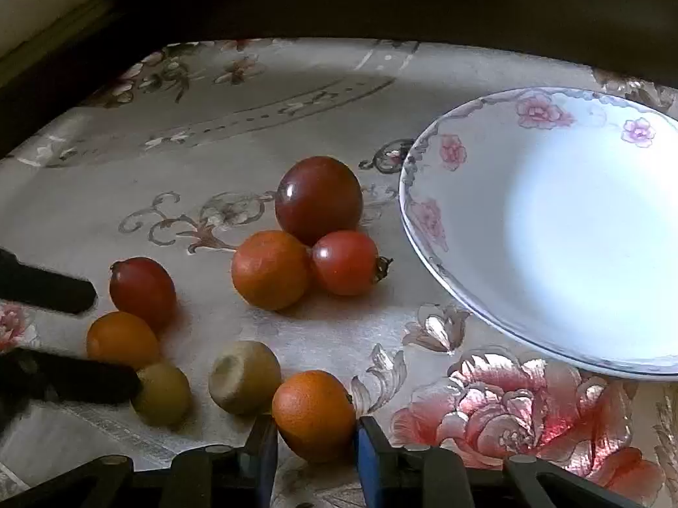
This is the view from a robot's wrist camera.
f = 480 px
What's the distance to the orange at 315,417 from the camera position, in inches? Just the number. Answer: 5.1
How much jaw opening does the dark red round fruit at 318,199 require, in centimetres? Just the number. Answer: 3.8
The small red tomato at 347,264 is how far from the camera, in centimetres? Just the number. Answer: 18.7
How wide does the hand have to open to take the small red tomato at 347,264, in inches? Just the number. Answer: 1.1
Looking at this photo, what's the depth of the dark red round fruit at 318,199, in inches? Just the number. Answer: 7.8
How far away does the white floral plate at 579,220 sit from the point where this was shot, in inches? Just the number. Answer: 7.6
